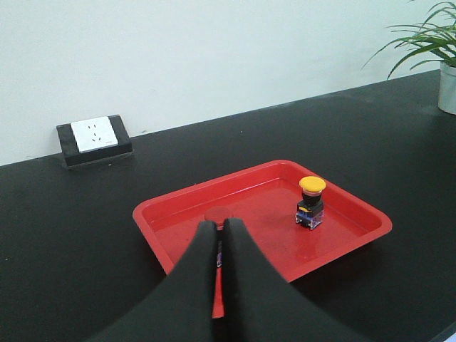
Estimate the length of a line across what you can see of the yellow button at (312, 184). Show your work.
True size ≈ 3.9 cm
Edges: (299, 184), (325, 184)
Size in pixels = 325 − 299 = 26 px
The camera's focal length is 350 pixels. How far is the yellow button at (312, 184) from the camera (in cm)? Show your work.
Depth = focal length × true size / size in pixels = 350 × 3.9 / 26 = 52.5 cm
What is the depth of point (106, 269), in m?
0.49
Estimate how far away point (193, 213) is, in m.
0.59
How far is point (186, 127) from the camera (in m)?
0.96
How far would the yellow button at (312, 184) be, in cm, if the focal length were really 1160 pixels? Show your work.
Depth = focal length × true size / size in pixels = 1160 × 3.9 / 26 = 174.0 cm
